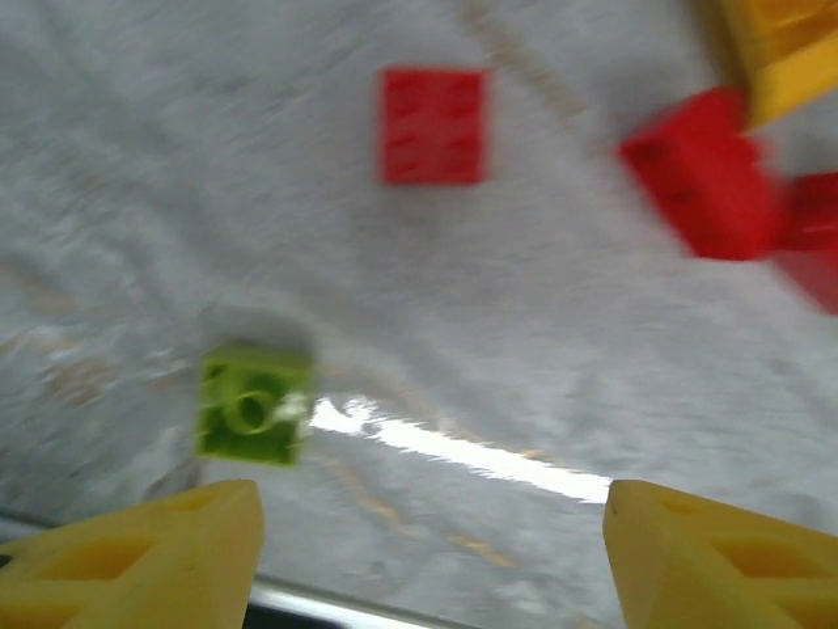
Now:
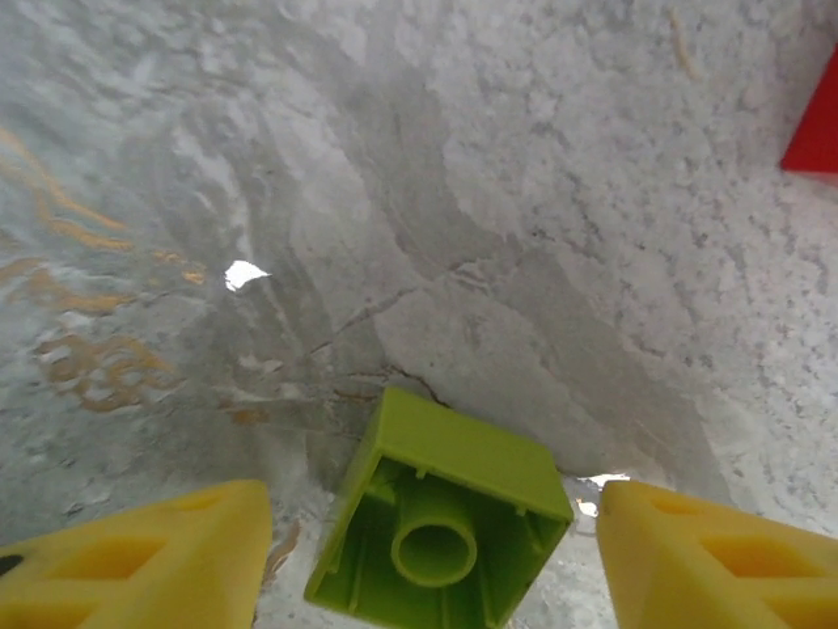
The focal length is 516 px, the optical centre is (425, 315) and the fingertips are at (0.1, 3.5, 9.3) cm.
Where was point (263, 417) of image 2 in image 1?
[170, 383]
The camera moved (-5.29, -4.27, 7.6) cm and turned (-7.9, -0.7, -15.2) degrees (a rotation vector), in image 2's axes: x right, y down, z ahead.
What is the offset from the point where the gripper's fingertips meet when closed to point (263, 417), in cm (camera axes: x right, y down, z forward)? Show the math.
Same point in image 1: (170, 383)
Lens distortion: small
With the camera's turn undone = (170, 383) rotated by (7.9, 0.7, 15.2) degrees = (178, 244)
Disparity in y = 244 - 417 = -173 px
Pixels from centre = 244 - 315 = -71 px
Depth = (focal length * move down - pixels from centre * move ahead) / disparity = (516 * (-4.27) - (-71) * 7.6) / (-173) = (-2203.32 - (-539.6)) / (-173) = -1663.72 / (-173) = 9.6 cm
Right of the camera = (x - centre x) * depth / focal length = (263 - 425) * 9.6 / 516 = -3.0 cm
Down from the camera = (y - centre y) * depth / focal length = (417 - 315) * 9.6 / 516 = 1.9 cm
From the fingertips = (right, down, depth) - fingertips = (-3.0, 1.9, 9.6) - (0.1, 3.5, 9.3) = (-3.1, -1.6, 0.3) cm
Would the fingertips close on that exact spot? maybe
